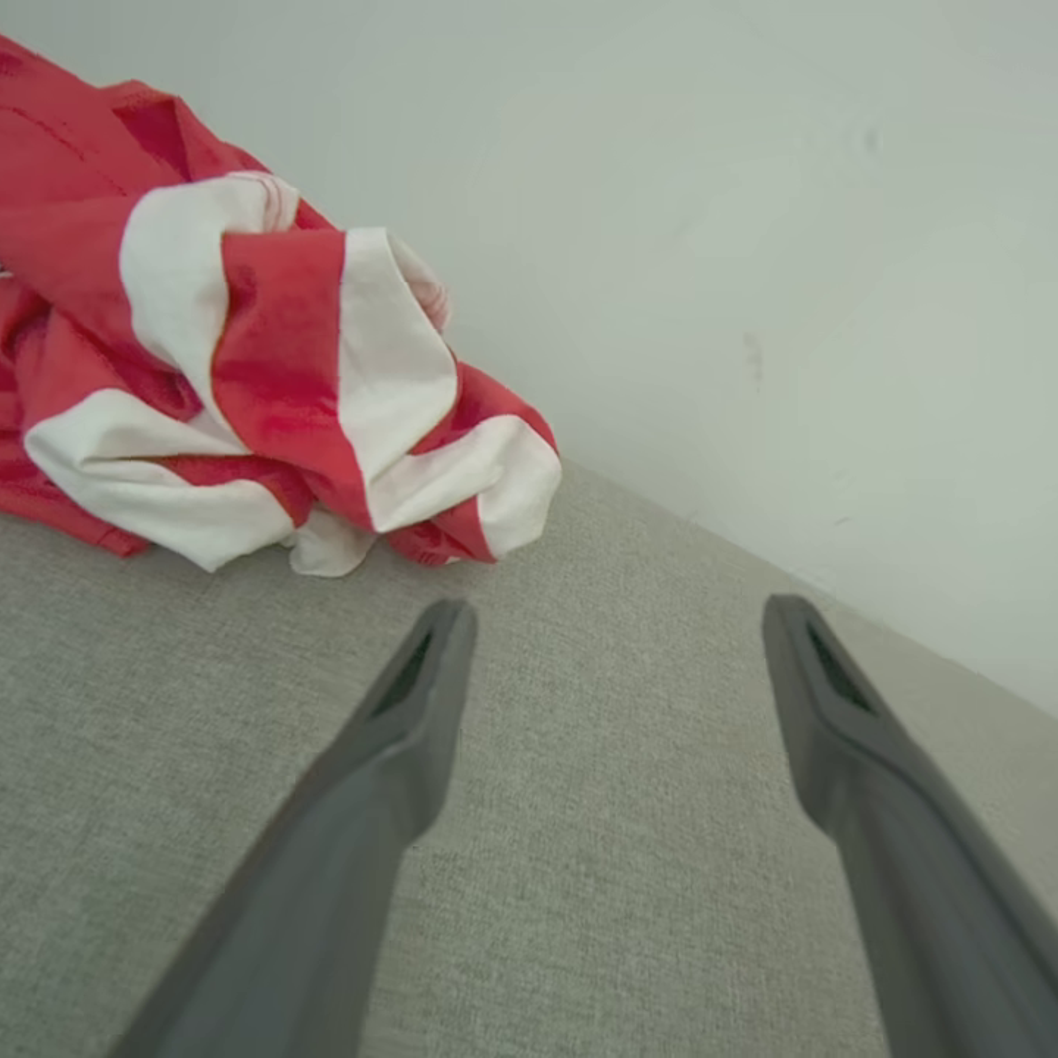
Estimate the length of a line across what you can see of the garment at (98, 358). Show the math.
Real size ≈ 12.8 cm
Opposite edges: (34, 518), (196, 117)
Apparent size = √((196 - 34)² + (518 - 117)²) = 432 px
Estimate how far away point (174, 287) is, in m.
0.171
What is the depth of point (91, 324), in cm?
17.6
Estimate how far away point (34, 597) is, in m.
0.181
